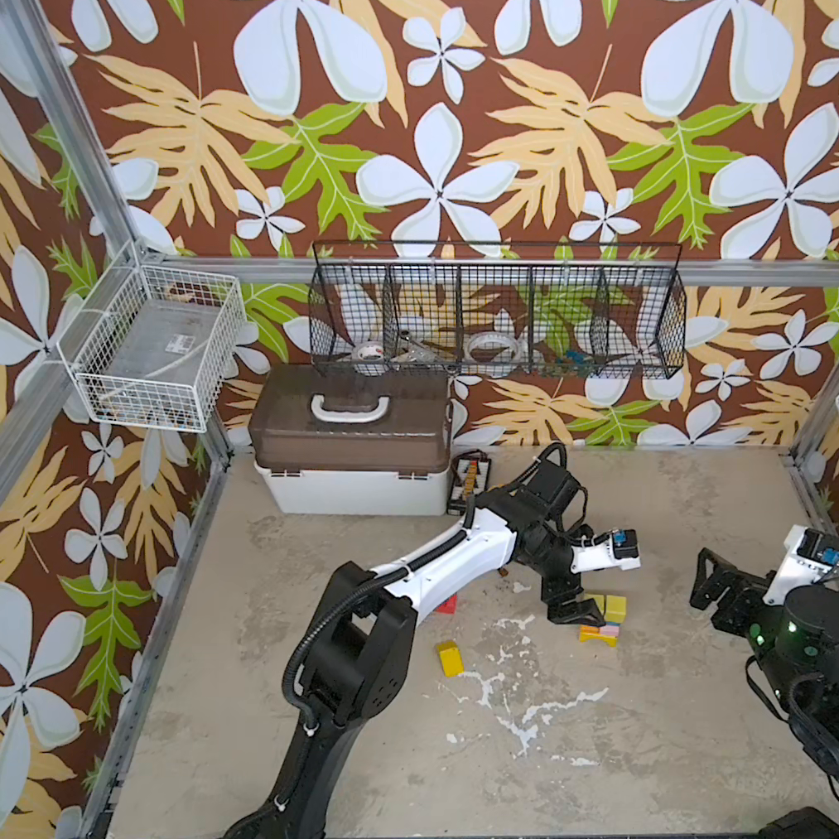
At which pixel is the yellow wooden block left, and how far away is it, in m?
(450, 654), 0.932 m
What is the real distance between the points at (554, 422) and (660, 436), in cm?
22.3
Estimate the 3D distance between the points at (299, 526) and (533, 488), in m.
0.522
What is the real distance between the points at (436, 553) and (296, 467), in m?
0.488
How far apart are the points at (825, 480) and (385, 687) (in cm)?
103.6
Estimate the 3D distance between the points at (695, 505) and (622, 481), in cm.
14.3
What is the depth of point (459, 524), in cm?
66.1
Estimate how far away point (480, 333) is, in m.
1.008
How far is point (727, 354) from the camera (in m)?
1.097
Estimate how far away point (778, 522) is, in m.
1.130
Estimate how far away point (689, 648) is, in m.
0.959
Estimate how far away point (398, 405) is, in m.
1.012
